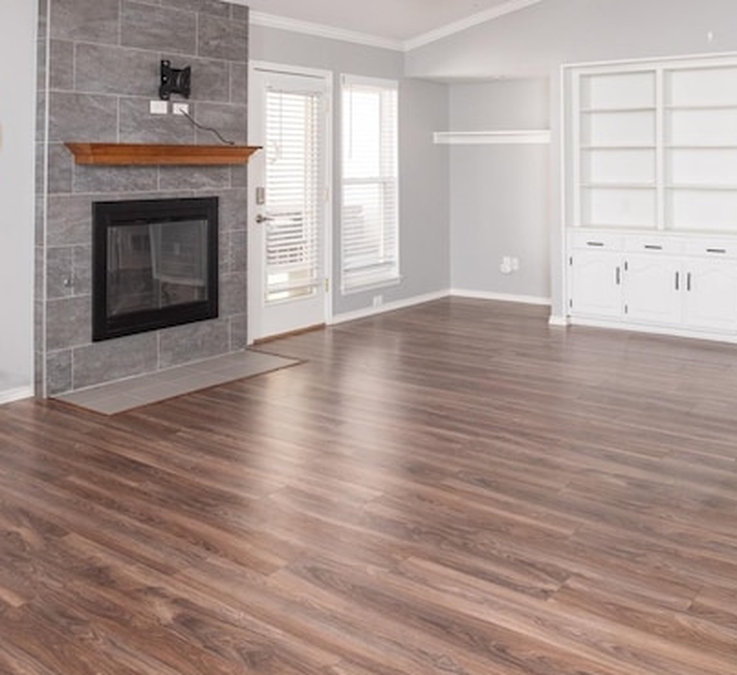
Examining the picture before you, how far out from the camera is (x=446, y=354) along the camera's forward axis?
21.6 ft

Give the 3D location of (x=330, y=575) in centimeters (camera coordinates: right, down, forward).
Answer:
(-13, 83, 306)

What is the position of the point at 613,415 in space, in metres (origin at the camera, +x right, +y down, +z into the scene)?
(1.40, 0.45, 4.91)

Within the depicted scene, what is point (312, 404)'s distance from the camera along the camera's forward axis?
529 cm

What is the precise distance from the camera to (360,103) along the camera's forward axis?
807cm

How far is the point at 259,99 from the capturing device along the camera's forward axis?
273 inches

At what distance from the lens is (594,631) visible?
2636mm

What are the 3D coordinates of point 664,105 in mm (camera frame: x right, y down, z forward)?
(2456, -1923, 7117)

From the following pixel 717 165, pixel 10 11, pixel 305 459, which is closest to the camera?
pixel 305 459

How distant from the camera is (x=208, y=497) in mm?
3828

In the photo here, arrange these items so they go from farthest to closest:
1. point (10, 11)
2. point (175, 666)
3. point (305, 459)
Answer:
1. point (10, 11)
2. point (305, 459)
3. point (175, 666)

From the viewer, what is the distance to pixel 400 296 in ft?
28.7

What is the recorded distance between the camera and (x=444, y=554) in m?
3.20

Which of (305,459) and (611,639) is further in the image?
(305,459)

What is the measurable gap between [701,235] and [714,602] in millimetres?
4726

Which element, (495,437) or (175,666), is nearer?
(175,666)

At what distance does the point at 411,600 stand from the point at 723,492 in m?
1.66

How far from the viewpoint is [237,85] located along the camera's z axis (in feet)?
21.8

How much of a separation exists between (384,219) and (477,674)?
642 cm

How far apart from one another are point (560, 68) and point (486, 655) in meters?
6.06

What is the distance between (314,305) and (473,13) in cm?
296

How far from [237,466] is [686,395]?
284cm

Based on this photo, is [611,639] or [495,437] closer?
[611,639]
